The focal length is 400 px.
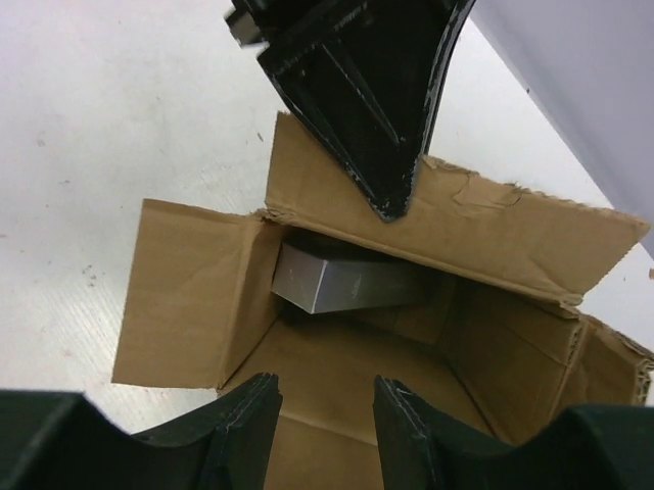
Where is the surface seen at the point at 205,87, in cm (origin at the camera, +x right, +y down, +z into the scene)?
(-13.4, -17.6, 44.9)

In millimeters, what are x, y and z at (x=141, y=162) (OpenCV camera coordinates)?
(-194, -85, 422)

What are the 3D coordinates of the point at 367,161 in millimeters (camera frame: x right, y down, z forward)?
(17, -34, 165)

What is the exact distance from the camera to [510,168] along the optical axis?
0.49 meters

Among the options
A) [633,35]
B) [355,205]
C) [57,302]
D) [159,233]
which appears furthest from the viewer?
[633,35]

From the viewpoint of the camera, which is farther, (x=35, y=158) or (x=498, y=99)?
(x=498, y=99)

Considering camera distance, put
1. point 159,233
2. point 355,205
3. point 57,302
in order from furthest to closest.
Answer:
point 57,302 > point 355,205 > point 159,233

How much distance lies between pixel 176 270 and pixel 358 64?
0.11m

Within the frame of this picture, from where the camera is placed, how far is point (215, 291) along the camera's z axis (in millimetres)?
173

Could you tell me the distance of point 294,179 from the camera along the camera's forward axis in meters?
0.19

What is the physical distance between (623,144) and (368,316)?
16.16 inches

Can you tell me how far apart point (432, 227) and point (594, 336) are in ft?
0.32

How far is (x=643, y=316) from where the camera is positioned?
1.577 feet

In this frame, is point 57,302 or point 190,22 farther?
point 190,22

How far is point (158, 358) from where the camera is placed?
168 millimetres

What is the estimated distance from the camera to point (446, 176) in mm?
169

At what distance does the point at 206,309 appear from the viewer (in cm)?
17.3

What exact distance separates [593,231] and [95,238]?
0.42 metres

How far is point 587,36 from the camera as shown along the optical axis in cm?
48.5

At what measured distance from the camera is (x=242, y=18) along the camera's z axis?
132 millimetres

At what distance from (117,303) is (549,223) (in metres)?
0.38

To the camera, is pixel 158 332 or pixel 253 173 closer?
pixel 158 332

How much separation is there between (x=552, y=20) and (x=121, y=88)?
531mm
